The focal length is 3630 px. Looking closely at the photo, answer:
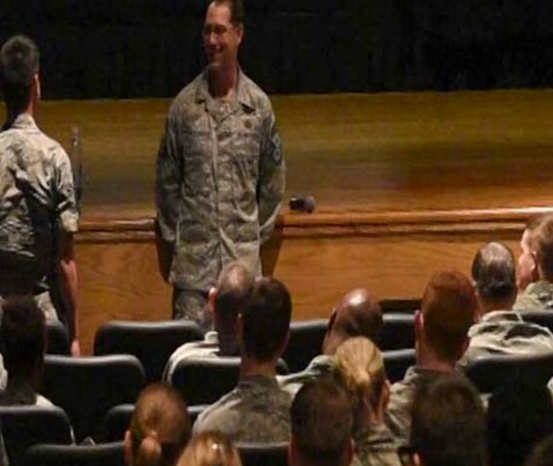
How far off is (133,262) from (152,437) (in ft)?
23.5

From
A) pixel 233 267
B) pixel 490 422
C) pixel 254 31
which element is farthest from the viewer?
pixel 254 31

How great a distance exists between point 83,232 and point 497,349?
4.05 m

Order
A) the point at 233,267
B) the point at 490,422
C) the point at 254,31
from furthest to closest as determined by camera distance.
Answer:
the point at 254,31 → the point at 233,267 → the point at 490,422

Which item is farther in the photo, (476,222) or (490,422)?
(476,222)

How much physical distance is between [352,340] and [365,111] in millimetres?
13361

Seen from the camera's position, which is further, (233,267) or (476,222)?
(476,222)

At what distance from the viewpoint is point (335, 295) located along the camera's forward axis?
49.5ft

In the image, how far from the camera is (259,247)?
1430cm

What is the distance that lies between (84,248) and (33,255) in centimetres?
142

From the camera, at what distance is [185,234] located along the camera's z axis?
45.7 ft

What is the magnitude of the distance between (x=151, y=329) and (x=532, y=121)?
9494 mm

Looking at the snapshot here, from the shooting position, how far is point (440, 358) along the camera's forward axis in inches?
383

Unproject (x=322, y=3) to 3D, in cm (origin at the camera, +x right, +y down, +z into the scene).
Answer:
(29, -148, 2335)

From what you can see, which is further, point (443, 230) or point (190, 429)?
point (443, 230)

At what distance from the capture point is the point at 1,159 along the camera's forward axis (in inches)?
532

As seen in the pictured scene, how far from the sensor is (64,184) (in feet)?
44.3

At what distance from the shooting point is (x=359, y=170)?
18028mm

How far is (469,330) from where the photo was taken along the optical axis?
10543mm

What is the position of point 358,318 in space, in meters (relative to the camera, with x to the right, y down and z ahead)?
(0.23, 0.24, 10.31)

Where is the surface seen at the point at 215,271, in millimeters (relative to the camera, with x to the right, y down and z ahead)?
(-236, 149, 13961)

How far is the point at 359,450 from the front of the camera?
9.28 m

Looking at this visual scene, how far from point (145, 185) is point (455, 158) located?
2292 mm
